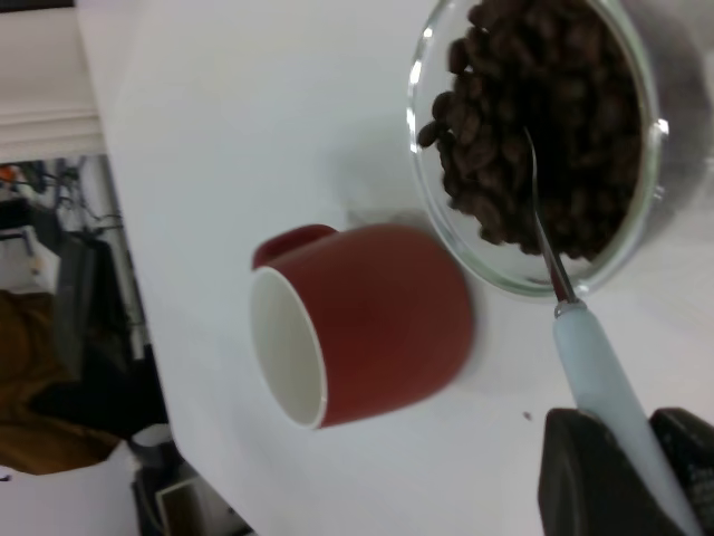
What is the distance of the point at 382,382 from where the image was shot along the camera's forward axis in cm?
30.0

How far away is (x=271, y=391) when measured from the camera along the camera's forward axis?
342mm

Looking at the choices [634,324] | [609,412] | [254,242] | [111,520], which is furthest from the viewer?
[111,520]

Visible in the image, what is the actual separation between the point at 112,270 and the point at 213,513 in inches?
73.99

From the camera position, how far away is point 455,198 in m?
0.213

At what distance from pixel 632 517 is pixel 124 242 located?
1.354 m

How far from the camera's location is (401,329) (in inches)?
11.78

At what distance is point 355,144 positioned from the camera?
0.388m

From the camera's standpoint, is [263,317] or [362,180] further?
[362,180]

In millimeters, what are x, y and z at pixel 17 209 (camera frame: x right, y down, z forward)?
(-1236, -239, 2533)

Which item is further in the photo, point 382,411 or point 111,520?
point 111,520

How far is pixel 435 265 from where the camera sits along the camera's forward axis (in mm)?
323

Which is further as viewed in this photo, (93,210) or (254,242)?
(93,210)

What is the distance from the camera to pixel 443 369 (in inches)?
12.65

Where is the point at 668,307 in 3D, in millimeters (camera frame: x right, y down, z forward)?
(113, 12, 244)

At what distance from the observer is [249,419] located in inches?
25.65

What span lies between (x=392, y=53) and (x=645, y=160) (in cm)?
20.6

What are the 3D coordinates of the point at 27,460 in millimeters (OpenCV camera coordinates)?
(-1057, 609, 2233)

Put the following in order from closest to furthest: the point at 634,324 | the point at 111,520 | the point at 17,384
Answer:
the point at 634,324 → the point at 17,384 → the point at 111,520

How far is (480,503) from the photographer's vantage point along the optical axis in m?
0.366

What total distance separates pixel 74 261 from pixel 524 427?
1311mm

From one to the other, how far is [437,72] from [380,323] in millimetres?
117

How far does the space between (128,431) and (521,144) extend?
235.0cm
